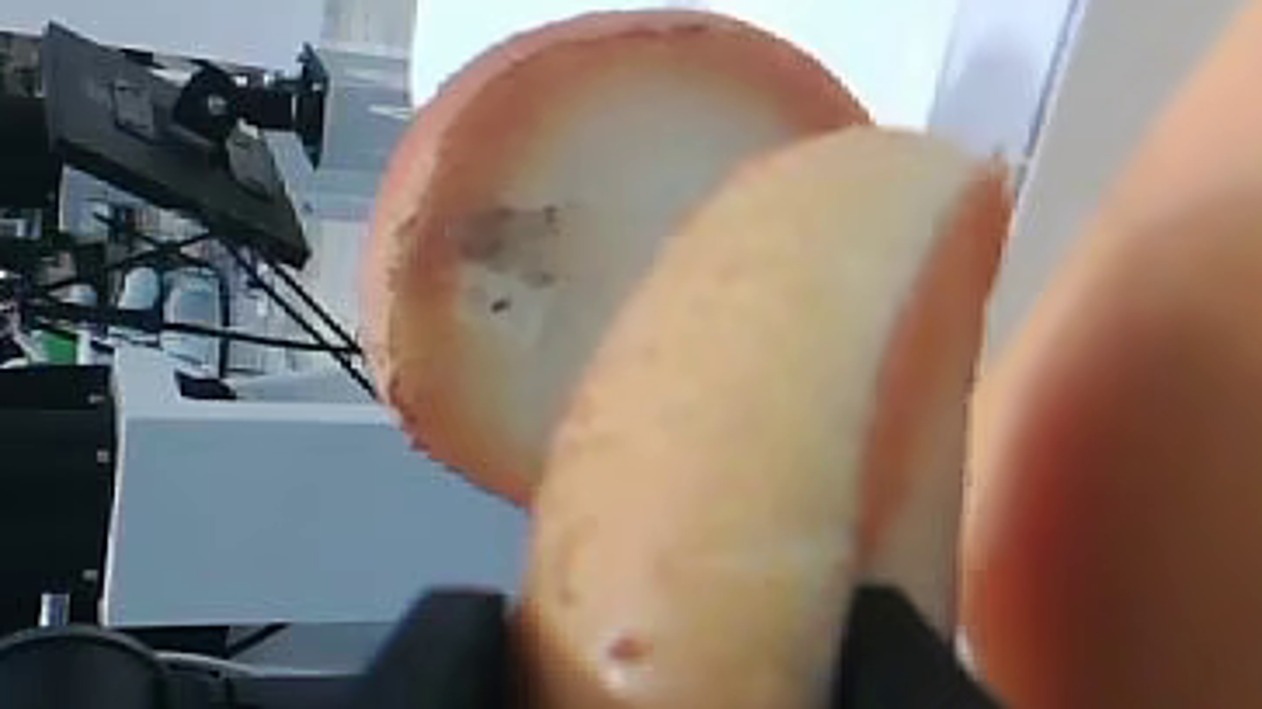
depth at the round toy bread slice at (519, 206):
11.1 inches
